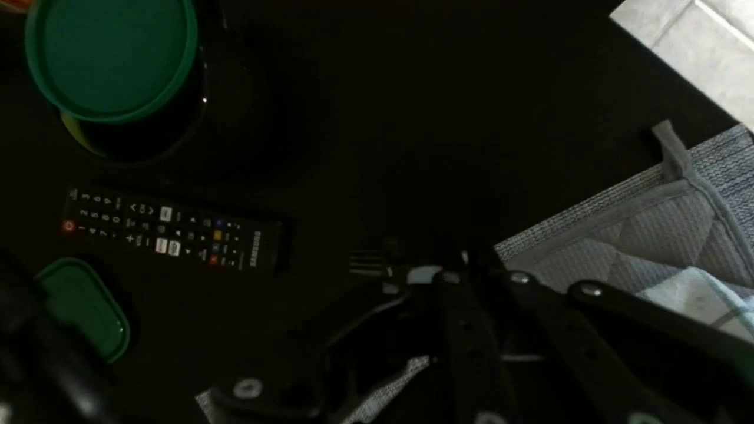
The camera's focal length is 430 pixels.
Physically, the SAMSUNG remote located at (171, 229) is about 16 centimetres in length.
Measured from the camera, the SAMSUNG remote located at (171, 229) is 31 centimetres away.
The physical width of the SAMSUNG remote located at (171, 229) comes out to 4 centimetres.
